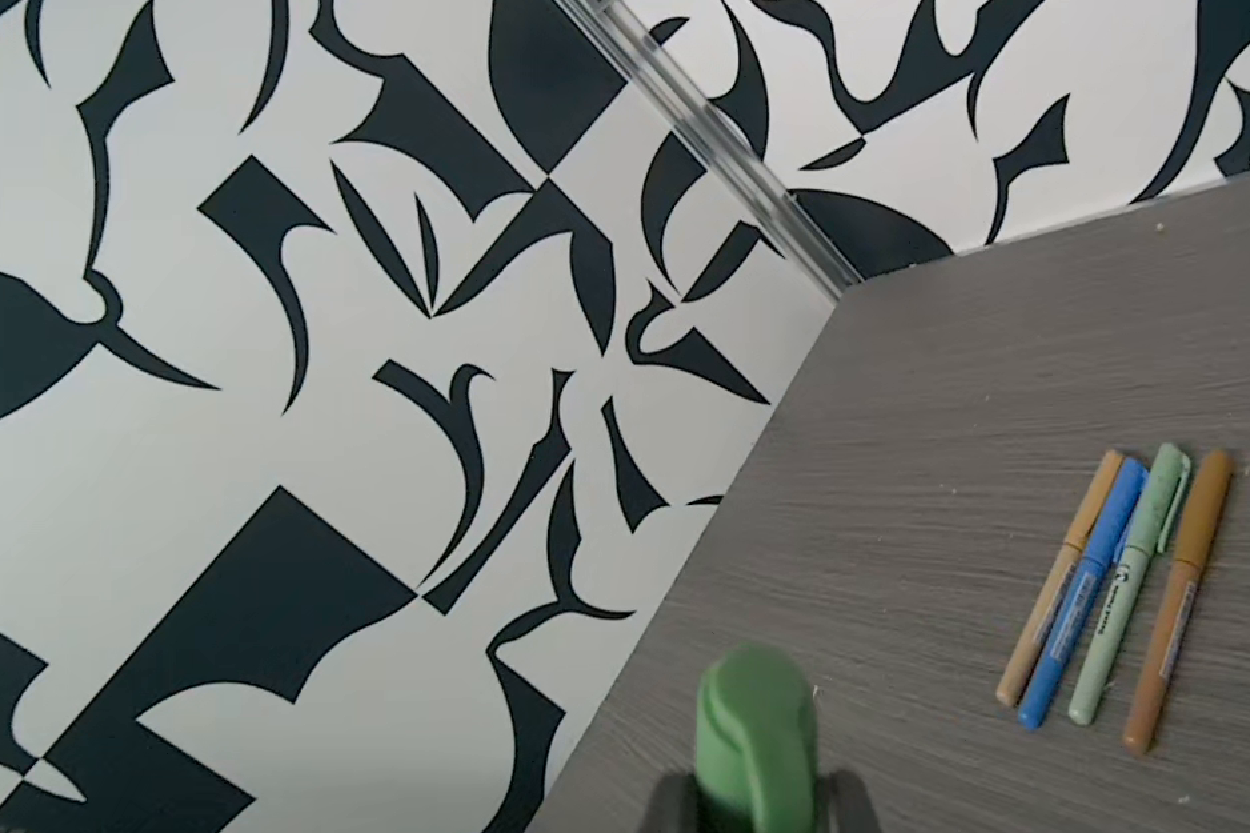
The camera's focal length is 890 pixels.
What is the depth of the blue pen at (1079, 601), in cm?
42.0
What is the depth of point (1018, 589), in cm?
47.5
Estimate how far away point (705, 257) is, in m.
0.902
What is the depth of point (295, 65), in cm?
72.6
